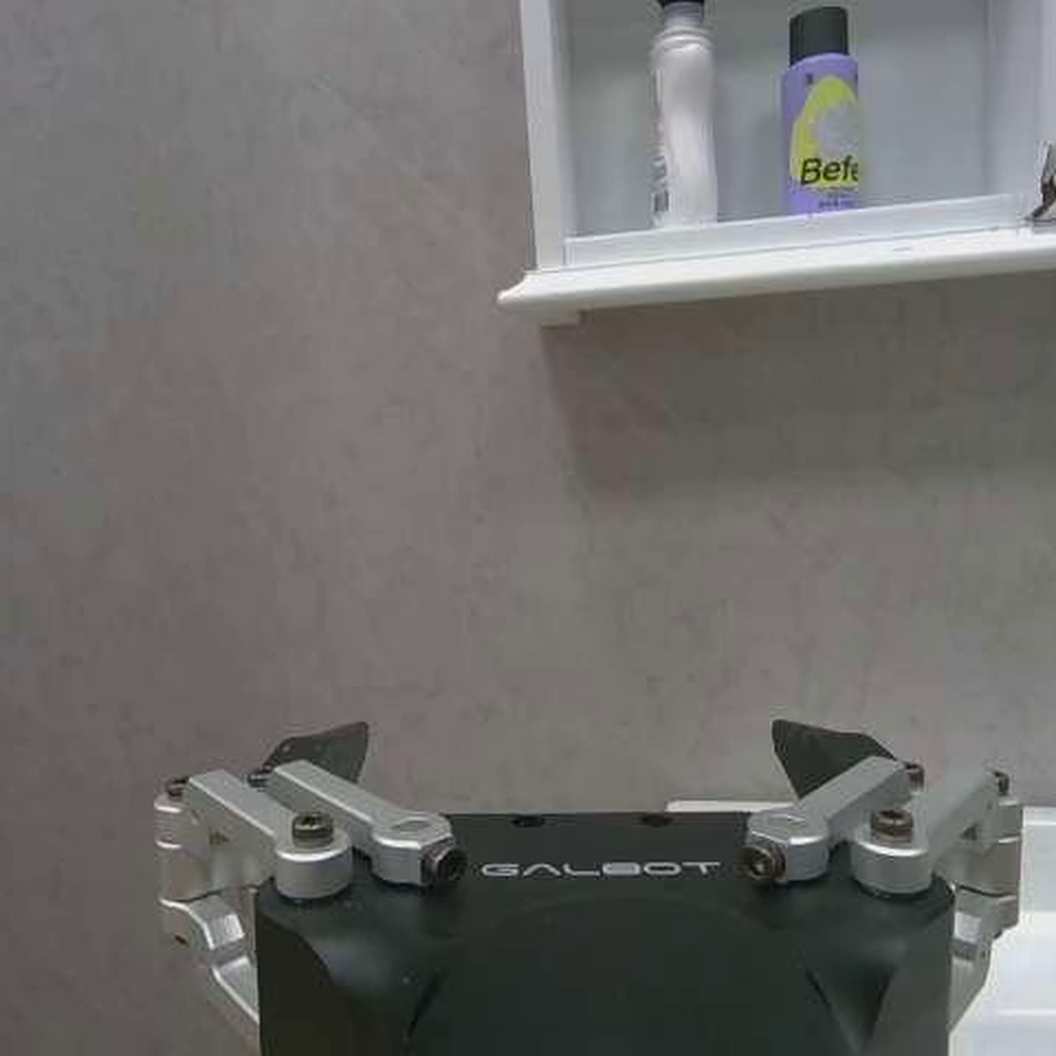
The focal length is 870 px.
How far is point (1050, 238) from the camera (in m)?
0.460
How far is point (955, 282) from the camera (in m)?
0.583
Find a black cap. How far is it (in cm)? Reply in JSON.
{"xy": [815, 31], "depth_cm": 51.0}
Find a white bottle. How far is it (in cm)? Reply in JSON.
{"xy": [683, 53], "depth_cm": 52.5}
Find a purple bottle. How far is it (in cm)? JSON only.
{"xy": [819, 82], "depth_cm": 51.0}
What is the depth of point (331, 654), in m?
0.720
